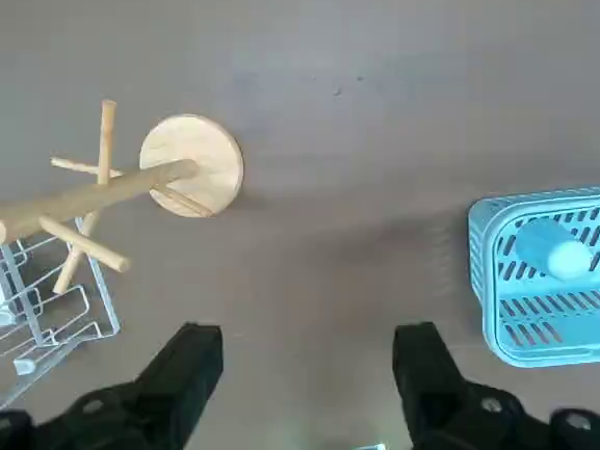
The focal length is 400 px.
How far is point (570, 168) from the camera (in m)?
0.575
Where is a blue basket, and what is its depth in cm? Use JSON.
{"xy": [489, 289], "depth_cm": 46.8}
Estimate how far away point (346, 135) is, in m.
0.574
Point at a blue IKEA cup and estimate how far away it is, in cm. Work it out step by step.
Pixel: (554, 253)
Edge pixels: (521, 229), (586, 274)
Size in pixels = sqrt((586 - 521)^2 + (274 - 229)^2) = 79 px
Physical size: about 10.7 cm
Depth = focal length * physical size / size in pixels = 400 * 10.7 / 79 = 54.2 cm
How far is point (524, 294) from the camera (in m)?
0.609
